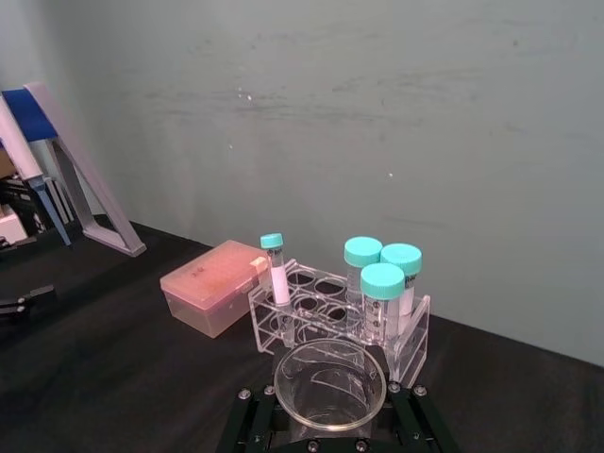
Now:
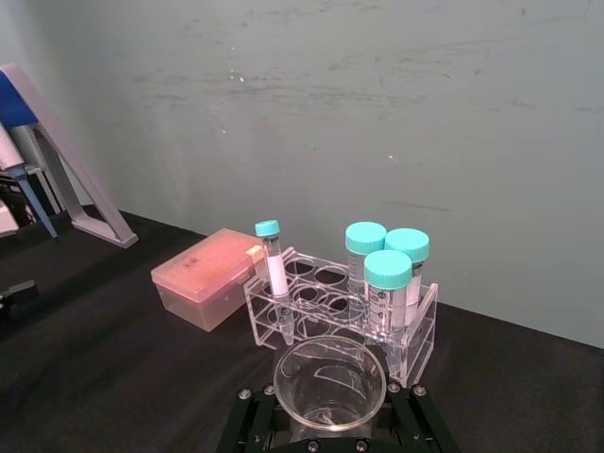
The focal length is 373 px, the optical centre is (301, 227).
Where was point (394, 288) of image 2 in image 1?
[388, 298]
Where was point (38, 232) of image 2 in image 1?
[51, 240]
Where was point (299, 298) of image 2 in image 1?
[300, 308]
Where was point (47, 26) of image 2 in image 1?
[65, 44]
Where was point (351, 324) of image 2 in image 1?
[348, 332]
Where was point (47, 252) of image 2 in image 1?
[59, 259]
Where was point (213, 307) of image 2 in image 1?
[219, 314]
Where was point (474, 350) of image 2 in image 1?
[464, 360]
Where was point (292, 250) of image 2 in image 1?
[294, 262]
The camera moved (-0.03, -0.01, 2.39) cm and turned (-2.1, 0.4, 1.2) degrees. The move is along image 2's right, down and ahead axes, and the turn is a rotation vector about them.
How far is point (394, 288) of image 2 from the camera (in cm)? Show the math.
Same point in image 1: (388, 298)
Lens distortion: small
With the camera's turn undone = (388, 298) rotated by (2.1, -0.4, -1.2) degrees = (386, 282)
Shift in x = 386 - 394 = -8 px, too small to triangulate
Estimated depth ≈ 25.4 cm
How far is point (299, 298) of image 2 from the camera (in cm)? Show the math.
Same point in image 1: (300, 308)
Lens distortion: small
With the camera's turn undone = (300, 308) rotated by (2.1, -0.4, -1.2) degrees = (299, 294)
Shift in y = 294 - 298 = -4 px, too small to triangulate
Estimated depth ≈ 41.8 cm
